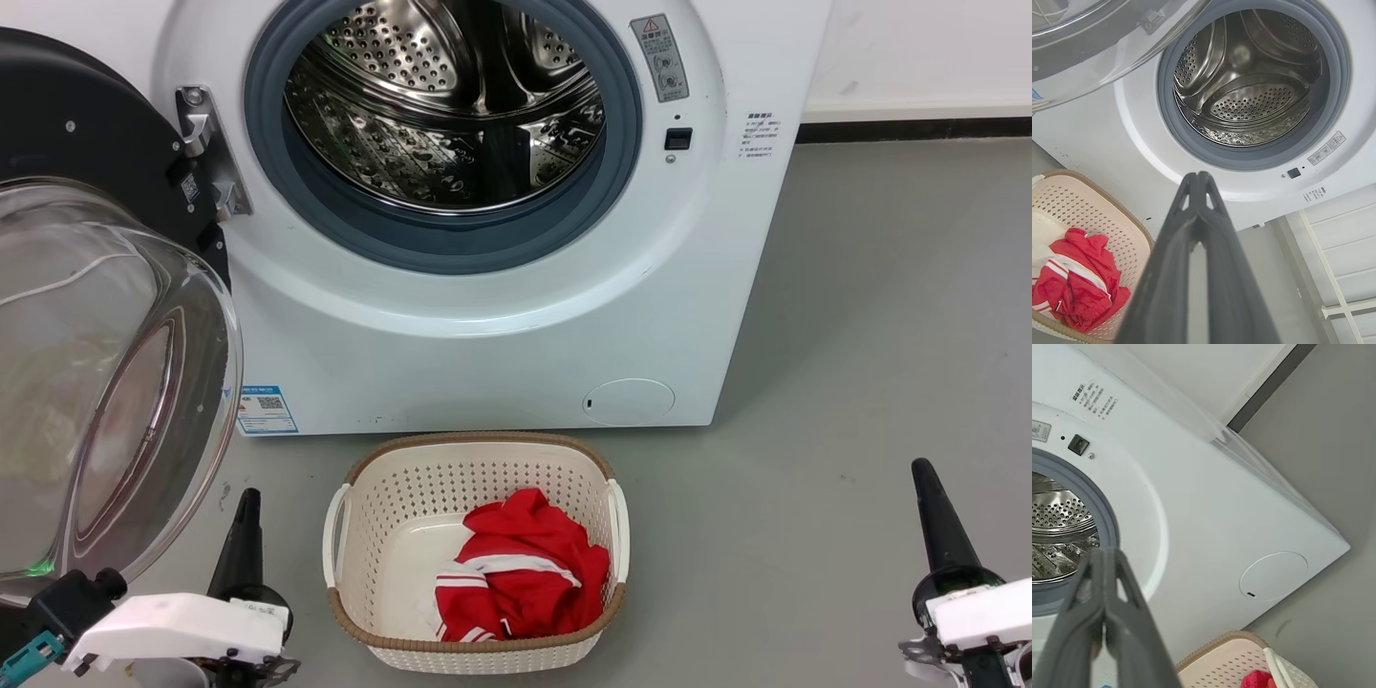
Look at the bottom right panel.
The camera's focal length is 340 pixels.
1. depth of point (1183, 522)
52.1 centimeters.
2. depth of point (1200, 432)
47.6 centimeters.
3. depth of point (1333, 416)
87.8 centimeters.
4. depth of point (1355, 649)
58.4 centimeters.
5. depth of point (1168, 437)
44.3 centimeters.
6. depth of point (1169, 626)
64.8 centimeters.
